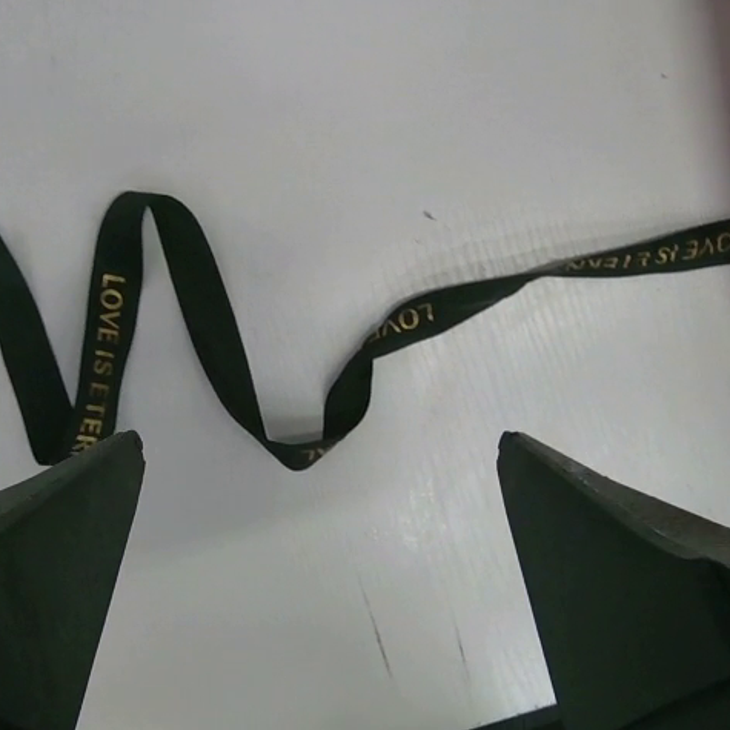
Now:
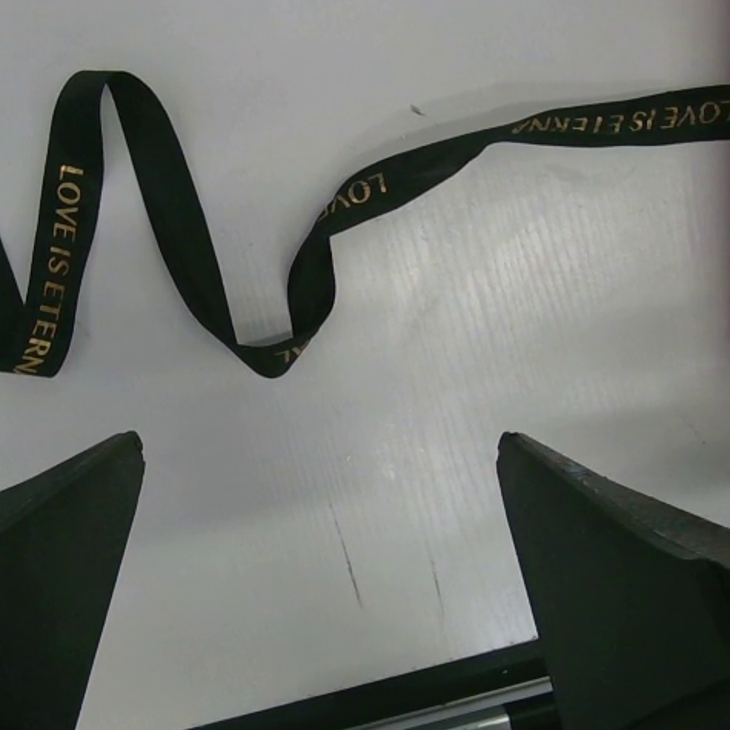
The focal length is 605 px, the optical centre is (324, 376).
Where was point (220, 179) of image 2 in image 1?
[250, 283]
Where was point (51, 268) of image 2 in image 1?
[96, 369]
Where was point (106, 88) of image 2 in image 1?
[148, 208]
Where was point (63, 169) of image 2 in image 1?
[106, 278]
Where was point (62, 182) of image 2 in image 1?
[105, 289]
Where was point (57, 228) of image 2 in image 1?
[101, 332]
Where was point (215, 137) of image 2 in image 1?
[245, 246]
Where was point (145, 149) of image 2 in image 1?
[181, 259]
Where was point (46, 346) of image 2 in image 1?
[94, 442]
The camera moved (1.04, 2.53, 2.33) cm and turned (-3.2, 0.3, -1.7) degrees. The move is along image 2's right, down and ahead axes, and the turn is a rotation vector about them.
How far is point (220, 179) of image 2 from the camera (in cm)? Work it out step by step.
Match in image 1: (250, 283)
Lens distortion: small
Corrected for the turn = (250, 283) rotated by (3.2, -0.3, 1.7) degrees = (249, 246)
Disparity in y = 246 − 179 = 67 px
Pixels from centre = 246 − 376 = -130 px
Depth = (focal length × move down − pixels from centre × move ahead) / disparity = (605 × 2.53 − (-130) × 2.33) / 67 = (1530.65 − (-302.9)) / 67 = 1833.55 / 67 = 27.4 cm
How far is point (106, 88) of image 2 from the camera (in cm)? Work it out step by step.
Match in image 1: (148, 208)
Lens distortion: small
Corrected for the turn = (148, 208) rotated by (3.2, -0.3, 1.7) degrees = (147, 165)
Disparity in y = 165 − 88 = 77 px
Pixels from centre = 165 − 376 = -211 px
Depth = (focal length × move down − pixels from centre × move ahead) / disparity = (605 × 2.53 − (-211) × 2.33) / 77 = (1530.65 − (-491.63)) / 77 = 2022.28 / 77 = 26.3 cm
